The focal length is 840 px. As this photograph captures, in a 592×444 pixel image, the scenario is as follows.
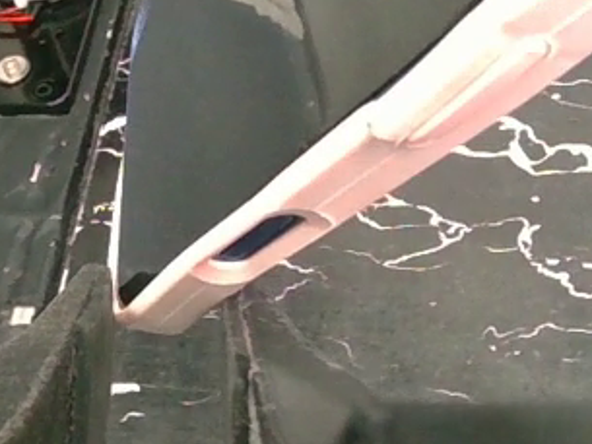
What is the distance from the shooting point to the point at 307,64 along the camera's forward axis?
93mm

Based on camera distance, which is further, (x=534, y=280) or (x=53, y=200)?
(x=53, y=200)

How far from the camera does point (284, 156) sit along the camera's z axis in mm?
93

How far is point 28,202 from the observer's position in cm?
40.0

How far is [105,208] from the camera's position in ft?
1.29

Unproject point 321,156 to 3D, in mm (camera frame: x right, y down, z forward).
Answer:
(2, -7, 86)

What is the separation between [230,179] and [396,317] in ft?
0.85

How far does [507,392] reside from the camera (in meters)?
0.34

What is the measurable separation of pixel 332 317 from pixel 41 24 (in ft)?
0.79

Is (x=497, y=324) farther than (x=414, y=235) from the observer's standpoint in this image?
No

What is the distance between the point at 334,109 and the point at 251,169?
0.02 metres

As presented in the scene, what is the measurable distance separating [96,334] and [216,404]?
223mm

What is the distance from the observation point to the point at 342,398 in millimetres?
89

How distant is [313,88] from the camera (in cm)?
9.0

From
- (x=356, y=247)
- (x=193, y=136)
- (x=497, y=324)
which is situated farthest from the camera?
(x=356, y=247)

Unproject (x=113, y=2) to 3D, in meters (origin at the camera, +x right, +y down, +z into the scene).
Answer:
(-0.105, -0.125, 0.469)

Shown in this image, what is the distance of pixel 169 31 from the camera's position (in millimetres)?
145

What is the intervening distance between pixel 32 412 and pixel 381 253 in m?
0.30

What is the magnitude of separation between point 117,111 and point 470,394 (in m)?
0.22

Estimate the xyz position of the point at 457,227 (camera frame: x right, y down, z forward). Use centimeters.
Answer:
(6.9, 0.2, 37.8)

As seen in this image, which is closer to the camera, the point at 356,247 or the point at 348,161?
the point at 348,161

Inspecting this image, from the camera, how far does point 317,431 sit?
0.08 metres

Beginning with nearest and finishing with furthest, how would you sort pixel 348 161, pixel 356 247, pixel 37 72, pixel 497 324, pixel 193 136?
pixel 348 161 < pixel 193 136 < pixel 497 324 < pixel 356 247 < pixel 37 72
